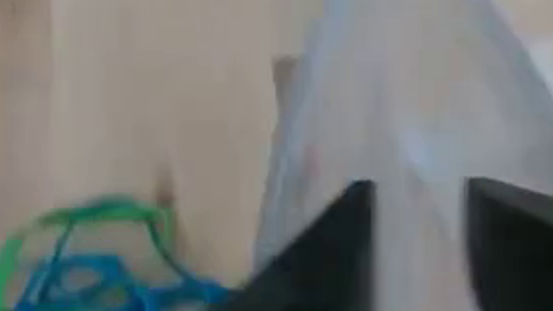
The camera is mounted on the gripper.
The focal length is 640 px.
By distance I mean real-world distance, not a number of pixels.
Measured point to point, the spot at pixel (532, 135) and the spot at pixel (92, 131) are 18.4 centimetres apart.
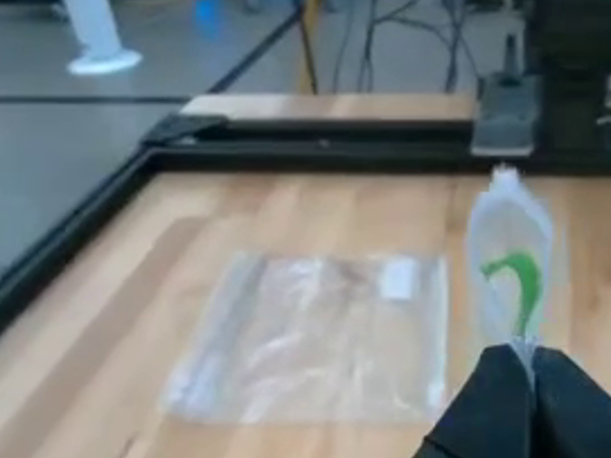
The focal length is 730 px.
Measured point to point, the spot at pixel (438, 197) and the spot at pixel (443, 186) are 1.8 centimetres apart.
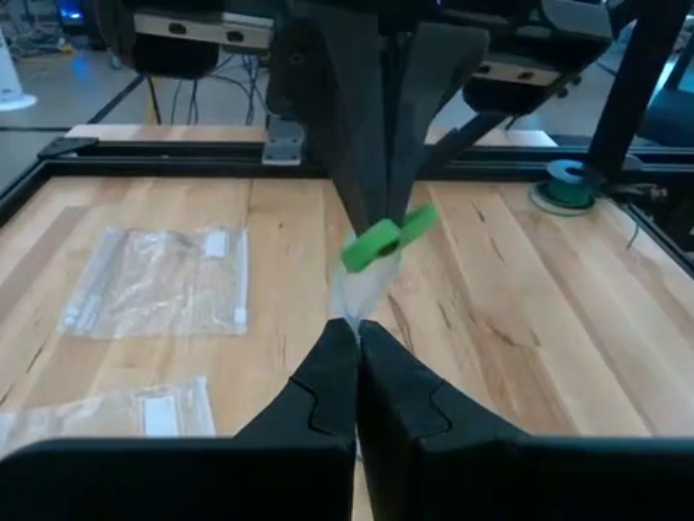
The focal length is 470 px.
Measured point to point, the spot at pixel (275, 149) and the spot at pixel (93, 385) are 39.1 centimetres apart.
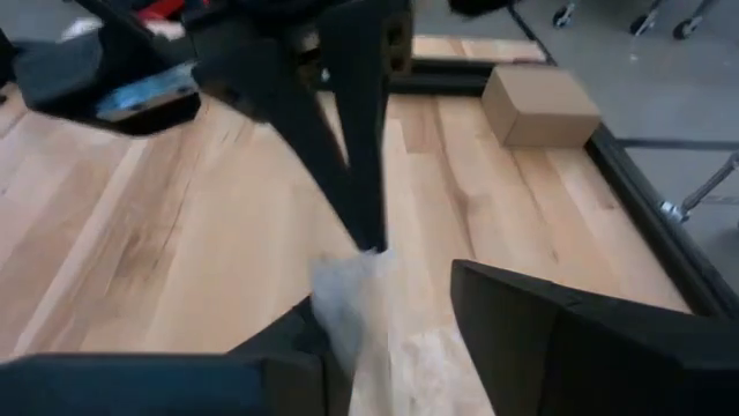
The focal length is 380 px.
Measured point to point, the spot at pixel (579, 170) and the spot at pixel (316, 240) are 32.0 centimetres apart.
